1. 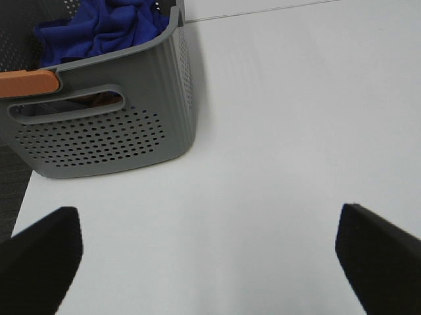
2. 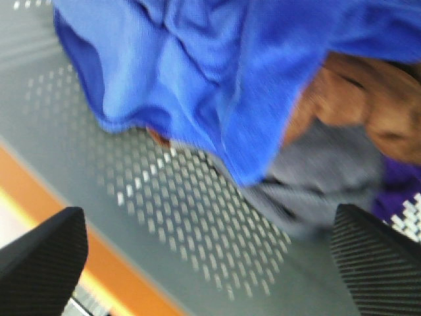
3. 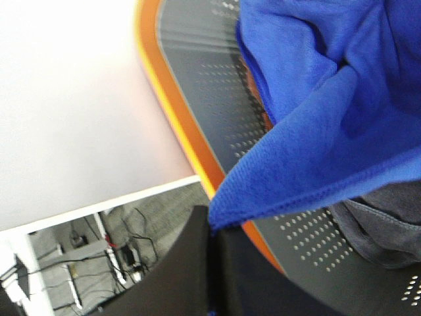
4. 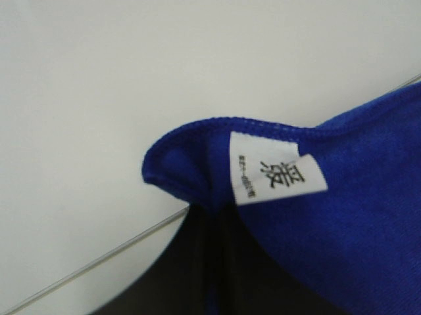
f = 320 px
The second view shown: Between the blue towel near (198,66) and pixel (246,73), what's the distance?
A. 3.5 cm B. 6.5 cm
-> A
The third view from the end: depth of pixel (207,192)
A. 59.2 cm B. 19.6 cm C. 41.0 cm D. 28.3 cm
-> D
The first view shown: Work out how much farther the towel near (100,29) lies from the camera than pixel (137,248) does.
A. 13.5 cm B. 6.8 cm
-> A
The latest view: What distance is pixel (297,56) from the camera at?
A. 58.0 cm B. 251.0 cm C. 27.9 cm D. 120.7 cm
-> C
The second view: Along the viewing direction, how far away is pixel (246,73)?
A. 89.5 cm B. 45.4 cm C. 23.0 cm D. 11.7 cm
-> C
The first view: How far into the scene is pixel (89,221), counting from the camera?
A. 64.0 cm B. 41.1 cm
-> B
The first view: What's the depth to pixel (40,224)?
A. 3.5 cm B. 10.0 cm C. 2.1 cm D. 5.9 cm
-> B
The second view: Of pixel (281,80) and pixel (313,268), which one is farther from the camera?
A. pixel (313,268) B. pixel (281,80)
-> A
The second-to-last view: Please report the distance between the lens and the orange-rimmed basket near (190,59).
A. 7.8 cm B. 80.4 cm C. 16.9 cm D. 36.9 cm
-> D
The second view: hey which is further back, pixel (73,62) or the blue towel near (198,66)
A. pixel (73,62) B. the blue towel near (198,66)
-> A
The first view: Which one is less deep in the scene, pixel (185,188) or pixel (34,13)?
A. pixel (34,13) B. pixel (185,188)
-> B
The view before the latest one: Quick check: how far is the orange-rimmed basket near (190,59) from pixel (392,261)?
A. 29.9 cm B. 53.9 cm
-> A
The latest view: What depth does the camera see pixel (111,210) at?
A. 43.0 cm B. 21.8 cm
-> B
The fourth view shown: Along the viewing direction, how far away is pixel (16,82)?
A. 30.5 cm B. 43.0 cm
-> A
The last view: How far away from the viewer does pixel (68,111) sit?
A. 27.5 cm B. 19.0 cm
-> A
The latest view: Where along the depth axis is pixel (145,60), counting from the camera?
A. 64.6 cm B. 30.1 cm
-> B
